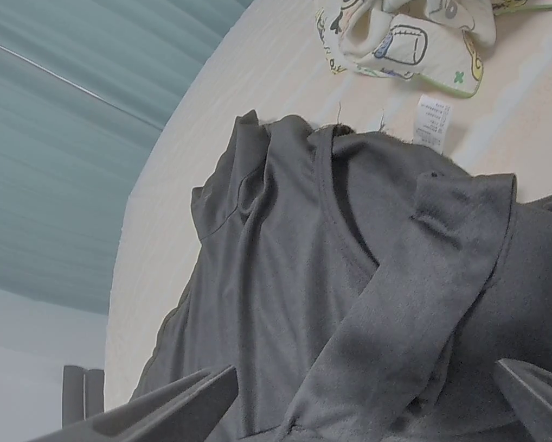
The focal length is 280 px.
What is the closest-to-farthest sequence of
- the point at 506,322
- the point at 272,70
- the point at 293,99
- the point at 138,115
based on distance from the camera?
the point at 506,322 < the point at 293,99 < the point at 272,70 < the point at 138,115

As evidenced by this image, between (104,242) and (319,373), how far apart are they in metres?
2.158

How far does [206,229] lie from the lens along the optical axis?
332 mm

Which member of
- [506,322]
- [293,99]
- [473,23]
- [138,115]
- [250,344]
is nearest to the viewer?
[506,322]

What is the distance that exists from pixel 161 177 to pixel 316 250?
71.4 cm

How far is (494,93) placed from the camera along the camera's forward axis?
124 mm

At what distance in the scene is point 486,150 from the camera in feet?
0.390

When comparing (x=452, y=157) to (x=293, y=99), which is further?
(x=293, y=99)

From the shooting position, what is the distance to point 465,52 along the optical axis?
4.90 inches

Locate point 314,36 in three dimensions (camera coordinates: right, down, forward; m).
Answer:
(0.039, -0.251, 0.343)

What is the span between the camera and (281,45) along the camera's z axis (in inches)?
17.08

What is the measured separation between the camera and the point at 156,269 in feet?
1.696

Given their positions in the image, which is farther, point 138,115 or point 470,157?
point 138,115

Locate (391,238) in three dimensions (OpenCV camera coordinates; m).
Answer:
(0.062, 0.010, 0.143)

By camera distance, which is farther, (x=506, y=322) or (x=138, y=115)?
(x=138, y=115)

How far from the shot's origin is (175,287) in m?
0.403

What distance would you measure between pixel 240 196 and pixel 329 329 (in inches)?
6.45

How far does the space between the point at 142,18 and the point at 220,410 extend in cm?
166.4

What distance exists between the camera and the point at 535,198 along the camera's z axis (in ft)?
0.298

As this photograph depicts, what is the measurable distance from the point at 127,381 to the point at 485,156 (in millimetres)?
691

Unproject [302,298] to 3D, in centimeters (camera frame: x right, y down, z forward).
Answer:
(1.5, 4.8, 17.0)

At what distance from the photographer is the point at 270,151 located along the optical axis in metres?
0.270

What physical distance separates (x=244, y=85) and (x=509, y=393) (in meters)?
0.546
